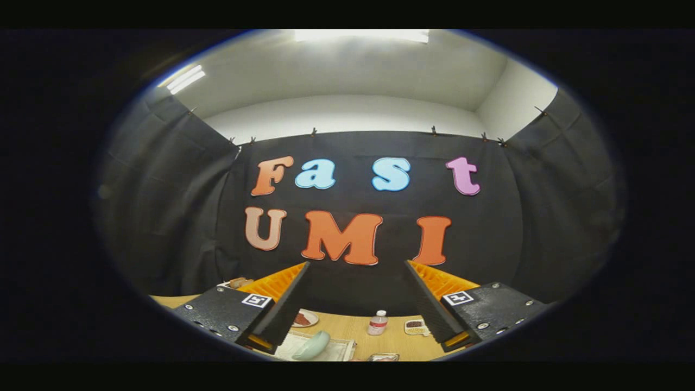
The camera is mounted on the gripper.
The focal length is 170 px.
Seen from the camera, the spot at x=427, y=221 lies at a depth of 27.7 in.
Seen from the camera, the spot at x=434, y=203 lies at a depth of 28.0 in.
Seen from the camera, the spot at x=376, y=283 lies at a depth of 27.7 in.
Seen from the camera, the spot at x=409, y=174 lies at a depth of 29.5 in.
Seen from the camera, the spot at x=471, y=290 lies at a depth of 2.9 in.
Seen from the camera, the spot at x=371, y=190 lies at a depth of 30.2 in.
